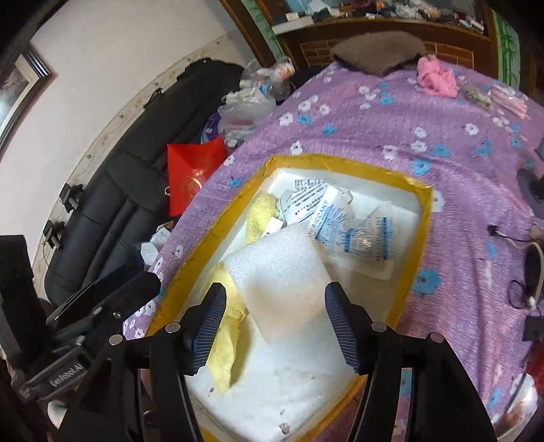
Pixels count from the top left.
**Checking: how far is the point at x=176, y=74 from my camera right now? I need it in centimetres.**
The camera is 93.5 cm from the point at x=176, y=74.

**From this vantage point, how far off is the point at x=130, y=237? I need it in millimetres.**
Depth: 869 mm.

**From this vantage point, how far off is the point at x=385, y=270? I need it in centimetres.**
Close to 15.3 cm.

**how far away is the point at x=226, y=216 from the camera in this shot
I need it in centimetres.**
I'd estimate 22.0 cm.

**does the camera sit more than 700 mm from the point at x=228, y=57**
yes

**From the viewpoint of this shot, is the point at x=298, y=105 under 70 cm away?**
yes

